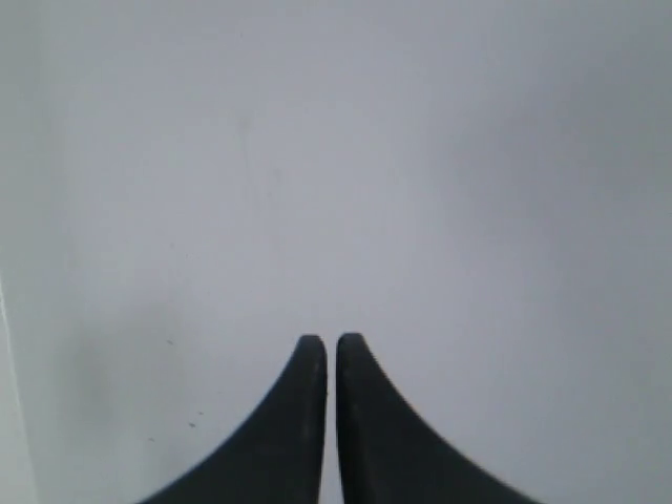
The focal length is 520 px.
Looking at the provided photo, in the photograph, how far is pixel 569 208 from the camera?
0.643 meters

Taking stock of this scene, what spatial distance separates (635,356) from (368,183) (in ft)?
1.316

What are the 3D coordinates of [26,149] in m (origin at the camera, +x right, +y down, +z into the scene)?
(-0.631, -0.162, 1.073)

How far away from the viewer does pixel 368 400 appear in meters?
0.085

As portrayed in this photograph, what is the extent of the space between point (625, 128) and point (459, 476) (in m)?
0.667

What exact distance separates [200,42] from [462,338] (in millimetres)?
650

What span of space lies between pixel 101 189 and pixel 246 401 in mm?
487

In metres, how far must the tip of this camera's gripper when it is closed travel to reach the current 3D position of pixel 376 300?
0.635

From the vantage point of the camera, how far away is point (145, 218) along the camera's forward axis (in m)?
0.942

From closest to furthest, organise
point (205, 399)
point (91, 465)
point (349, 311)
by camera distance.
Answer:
point (349, 311)
point (205, 399)
point (91, 465)

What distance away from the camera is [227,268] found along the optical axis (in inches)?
34.04

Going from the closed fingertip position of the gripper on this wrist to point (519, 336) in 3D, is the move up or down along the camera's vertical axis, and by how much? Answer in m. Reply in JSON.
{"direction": "down", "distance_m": 0.105}

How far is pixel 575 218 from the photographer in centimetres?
64.0

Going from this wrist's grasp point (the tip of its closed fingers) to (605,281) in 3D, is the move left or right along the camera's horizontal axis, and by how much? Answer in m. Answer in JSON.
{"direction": "right", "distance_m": 0.323}

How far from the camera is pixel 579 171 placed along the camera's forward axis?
25.28 inches

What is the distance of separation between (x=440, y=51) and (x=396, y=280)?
326 millimetres

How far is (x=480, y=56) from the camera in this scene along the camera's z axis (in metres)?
0.701

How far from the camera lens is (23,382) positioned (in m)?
1.042

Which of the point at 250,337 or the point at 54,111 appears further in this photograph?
the point at 54,111

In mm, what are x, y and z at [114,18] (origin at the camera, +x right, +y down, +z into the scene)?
(-415, -398, 990)

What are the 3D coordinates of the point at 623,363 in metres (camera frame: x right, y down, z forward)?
(0.334, 0.157, 0.605)

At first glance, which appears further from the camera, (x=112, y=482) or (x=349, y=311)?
(x=112, y=482)

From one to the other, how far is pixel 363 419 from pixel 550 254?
629 mm

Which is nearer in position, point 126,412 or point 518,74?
point 518,74

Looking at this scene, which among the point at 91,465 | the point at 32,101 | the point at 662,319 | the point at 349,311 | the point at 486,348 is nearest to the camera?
the point at 662,319

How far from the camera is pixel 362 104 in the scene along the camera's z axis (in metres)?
0.773

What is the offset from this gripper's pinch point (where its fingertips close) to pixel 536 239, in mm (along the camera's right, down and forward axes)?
(256, -18, 538)
